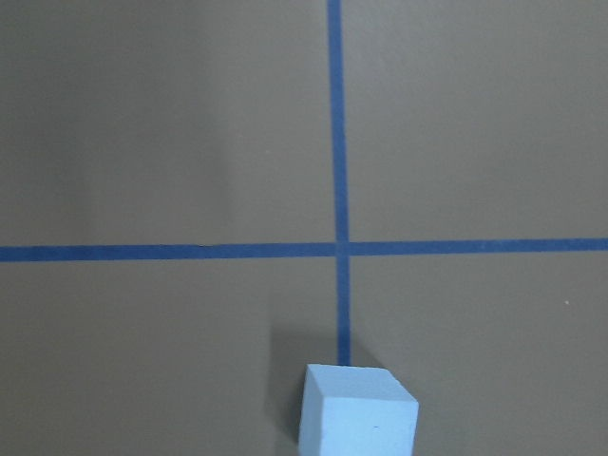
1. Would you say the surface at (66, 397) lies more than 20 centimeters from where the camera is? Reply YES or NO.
YES
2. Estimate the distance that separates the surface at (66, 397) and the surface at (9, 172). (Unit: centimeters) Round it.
15 centimeters
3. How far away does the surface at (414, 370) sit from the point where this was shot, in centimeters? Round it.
33 centimeters
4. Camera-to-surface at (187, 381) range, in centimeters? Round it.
30 centimeters
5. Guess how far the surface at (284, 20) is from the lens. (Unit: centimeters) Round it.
30 centimeters
